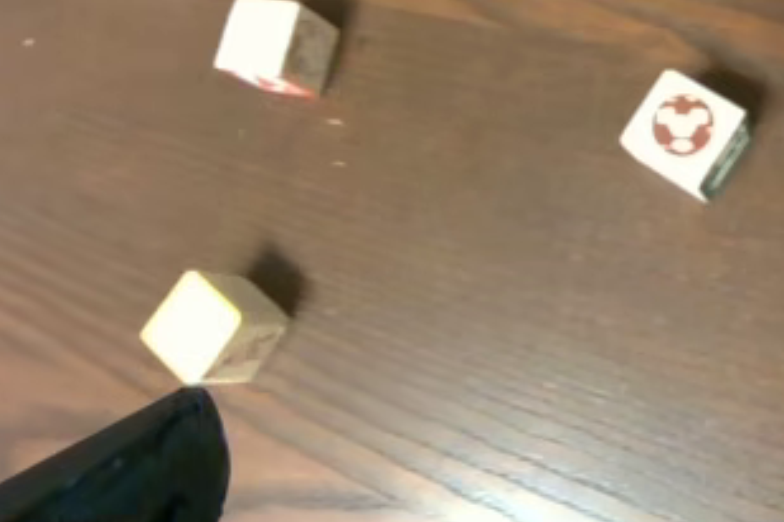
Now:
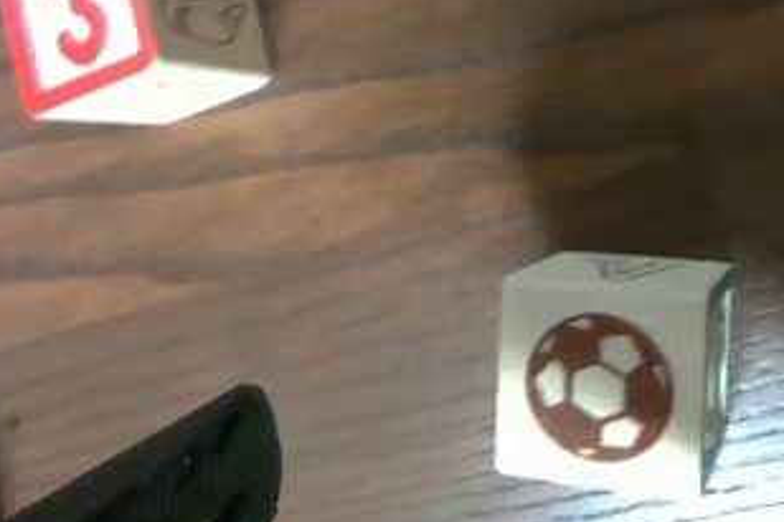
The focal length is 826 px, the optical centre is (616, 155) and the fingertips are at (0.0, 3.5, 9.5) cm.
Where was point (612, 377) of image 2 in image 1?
[690, 123]
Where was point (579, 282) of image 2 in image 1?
[697, 85]
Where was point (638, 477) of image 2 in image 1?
[679, 165]
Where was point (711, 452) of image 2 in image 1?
[710, 181]
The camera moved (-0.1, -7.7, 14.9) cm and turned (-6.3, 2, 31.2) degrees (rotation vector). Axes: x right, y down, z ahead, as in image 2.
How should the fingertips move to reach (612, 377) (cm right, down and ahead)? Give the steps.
Match in image 1: (690, 123)
Lens distortion: small
Corrected for the turn = (690, 123) rotated by (6.3, -2, -31.2) degrees = (611, 9)
Disparity in y = 9 - 377 = -368 px
Pixels from centre = 9 - 155 = -146 px
Depth = (focal length * move down - pixels from centre * move ahead) / disparity = (826 * (-7.7) - (-146) * 14.9) / (-368) = (-6360.2 - (-2175.4)) / (-368) = -4184.8 / (-368) = 11.4 cm
Right of the camera = (x - centre x) * depth / focal length = (612 - 616) * 11.4 / 826 = -0.1 cm
Down from the camera = (y - centre y) * depth / focal length = (377 - 155) * 11.4 / 826 = 3.1 cm
From the fingertips = (right, down, depth) - fingertips = (-0.1, 3.1, 11.4) - (0.0, 3.5, 9.5) = (-0.1, -0.4, 1.9) cm
Would closing now pinch that exact spot? no
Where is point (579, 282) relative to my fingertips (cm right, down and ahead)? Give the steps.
Match in image 1: (697, 85)
Lens distortion: small
Corrected for the turn = (697, 85) rotated by (6.3, -2, -31.2) degrees = (597, -28)
Disparity in y = -28 - 282 = -310 px
Pixels from centre = -28 - 155 = -183 px
Depth = (focal length * move down - pixels from centre * move ahead) / disparity = (826 * (-7.7) - (-183) * 14.9) / (-310) = (-6360.2 - (-2726.7)) / (-310) = -3633.5 / (-310) = 11.7 cm
Right of the camera = (x - centre x) * depth / focal length = (579 - 616) * 11.7 / 826 = -0.5 cm
Down from the camera = (y - centre y) * depth / focal length = (282 - 155) * 11.7 / 826 = 1.8 cm
From the fingertips = (right, down, depth) - fingertips = (-0.5, 1.8, 11.7) - (0.0, 3.5, 9.5) = (-0.5, -1.7, 2.2) cm
Would closing now pinch that exact spot? no
